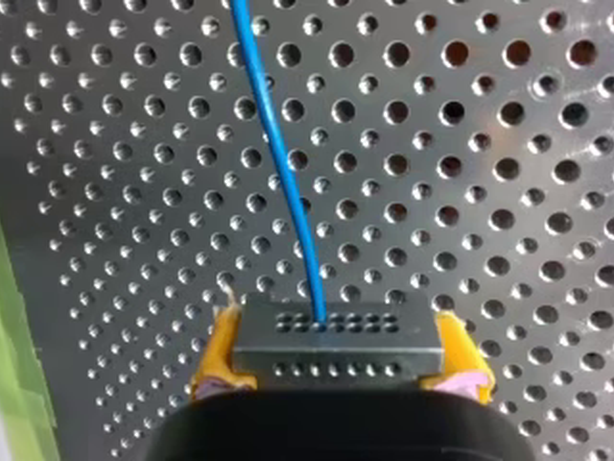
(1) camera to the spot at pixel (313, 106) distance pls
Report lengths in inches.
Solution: 8.7 in
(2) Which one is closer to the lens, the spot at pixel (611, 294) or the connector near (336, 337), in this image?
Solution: the connector near (336, 337)
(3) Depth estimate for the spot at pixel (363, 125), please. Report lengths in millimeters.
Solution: 218 mm
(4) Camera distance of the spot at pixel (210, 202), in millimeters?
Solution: 256 mm
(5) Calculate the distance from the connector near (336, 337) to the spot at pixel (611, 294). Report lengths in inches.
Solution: 6.0 in
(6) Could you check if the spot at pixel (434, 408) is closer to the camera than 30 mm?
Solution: no
